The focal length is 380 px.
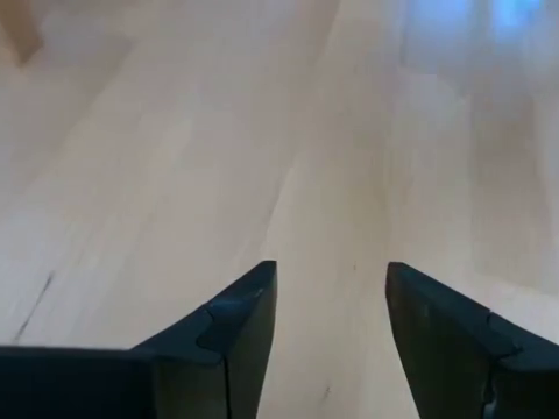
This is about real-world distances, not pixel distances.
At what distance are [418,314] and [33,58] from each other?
0.635ft

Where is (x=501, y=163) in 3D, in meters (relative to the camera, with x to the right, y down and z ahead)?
(0.122, -0.025, 0.204)

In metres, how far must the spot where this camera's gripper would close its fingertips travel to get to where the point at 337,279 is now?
0.043

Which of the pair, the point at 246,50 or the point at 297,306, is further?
the point at 246,50

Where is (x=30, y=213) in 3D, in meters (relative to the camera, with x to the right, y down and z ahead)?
(-0.091, 0.001, 0.139)

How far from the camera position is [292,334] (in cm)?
13.6

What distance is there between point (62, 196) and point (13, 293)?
0.039m

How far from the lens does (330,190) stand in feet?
0.561

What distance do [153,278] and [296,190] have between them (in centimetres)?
7.0

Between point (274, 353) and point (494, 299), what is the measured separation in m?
0.100

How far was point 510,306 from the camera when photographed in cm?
15.9

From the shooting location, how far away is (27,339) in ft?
0.390

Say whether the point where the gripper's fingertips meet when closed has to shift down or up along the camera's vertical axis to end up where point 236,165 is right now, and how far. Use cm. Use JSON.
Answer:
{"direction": "up", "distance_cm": 4.0}

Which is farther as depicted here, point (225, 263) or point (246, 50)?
point (246, 50)

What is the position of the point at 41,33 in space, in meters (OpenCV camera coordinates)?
(-0.114, -0.085, 0.183)

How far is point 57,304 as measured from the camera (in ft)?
0.412

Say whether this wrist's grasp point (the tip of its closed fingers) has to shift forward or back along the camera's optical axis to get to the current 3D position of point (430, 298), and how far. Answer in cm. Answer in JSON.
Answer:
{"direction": "back", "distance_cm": 3.1}

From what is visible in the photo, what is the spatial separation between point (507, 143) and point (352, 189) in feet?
0.358

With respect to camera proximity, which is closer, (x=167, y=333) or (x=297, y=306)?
(x=167, y=333)

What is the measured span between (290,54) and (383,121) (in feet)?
0.214

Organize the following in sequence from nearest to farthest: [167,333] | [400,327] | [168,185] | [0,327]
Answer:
[167,333] → [400,327] → [0,327] → [168,185]

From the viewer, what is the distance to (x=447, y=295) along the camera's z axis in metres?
0.081

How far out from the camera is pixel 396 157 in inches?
7.47

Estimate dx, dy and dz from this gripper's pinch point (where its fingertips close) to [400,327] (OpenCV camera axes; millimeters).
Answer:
(17, 9, -17)

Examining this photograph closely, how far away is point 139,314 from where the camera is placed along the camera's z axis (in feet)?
0.423

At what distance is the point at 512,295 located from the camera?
163 millimetres

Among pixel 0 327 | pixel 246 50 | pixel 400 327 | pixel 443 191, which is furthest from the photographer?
pixel 246 50
